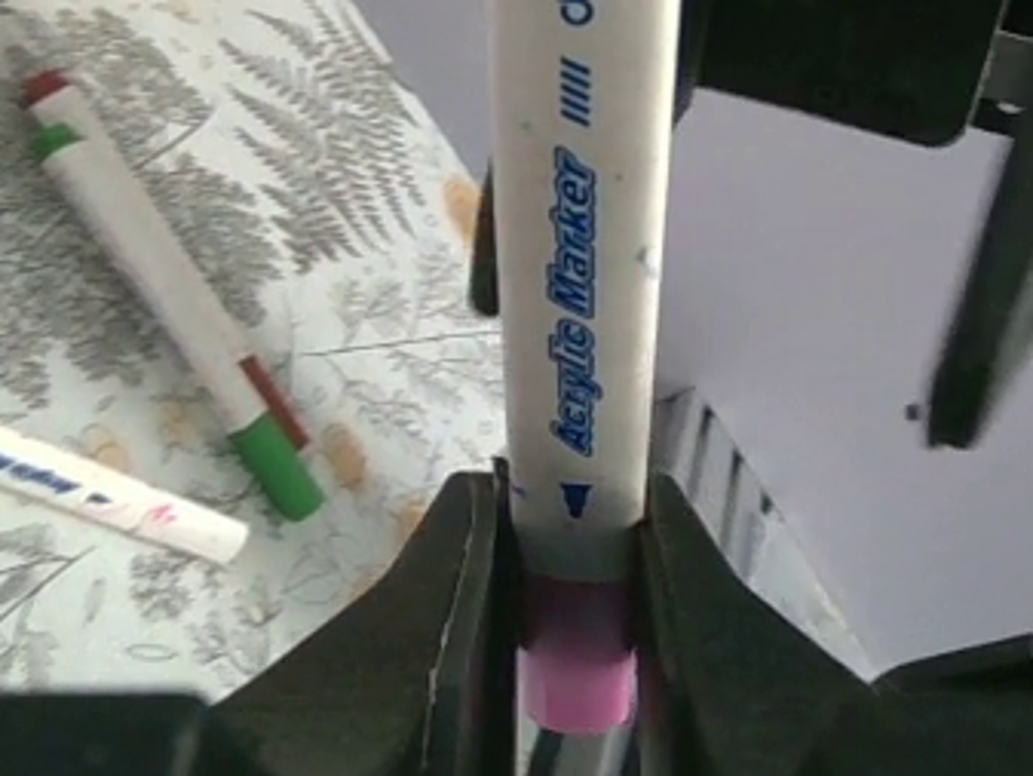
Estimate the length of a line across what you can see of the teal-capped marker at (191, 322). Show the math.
Real size ≈ 12.3 cm
Edge pixels: (55, 122), (318, 508)
Apparent size = √((318 − 55)² + (508 − 122)²) = 467 px
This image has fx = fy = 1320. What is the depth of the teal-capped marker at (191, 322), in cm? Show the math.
Depth = focal length × real size ÷ apparent size = 1320 × 12.3 ÷ 467 = 34.8 cm
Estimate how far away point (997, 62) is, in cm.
17.9
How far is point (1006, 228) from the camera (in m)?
0.113
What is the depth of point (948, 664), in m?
0.383
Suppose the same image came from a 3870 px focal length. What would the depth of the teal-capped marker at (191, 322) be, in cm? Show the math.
Depth = focal length × real size ÷ apparent size = 3870 × 12.3 ÷ 467 = 101.9 cm
